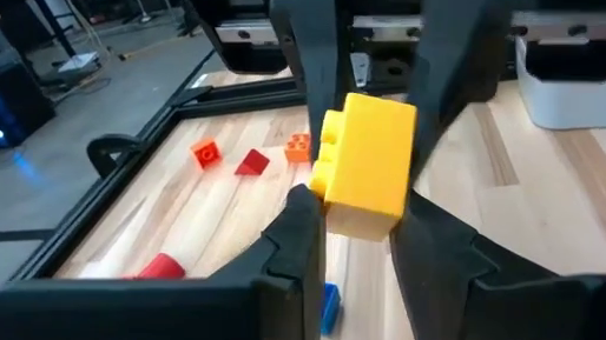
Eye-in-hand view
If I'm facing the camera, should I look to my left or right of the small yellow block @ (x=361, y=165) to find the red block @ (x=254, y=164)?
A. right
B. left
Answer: A. right
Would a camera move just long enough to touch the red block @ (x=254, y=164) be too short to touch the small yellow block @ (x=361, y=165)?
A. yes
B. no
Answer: B. no
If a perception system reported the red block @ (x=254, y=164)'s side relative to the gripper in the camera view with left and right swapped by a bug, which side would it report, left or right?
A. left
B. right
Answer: B. right
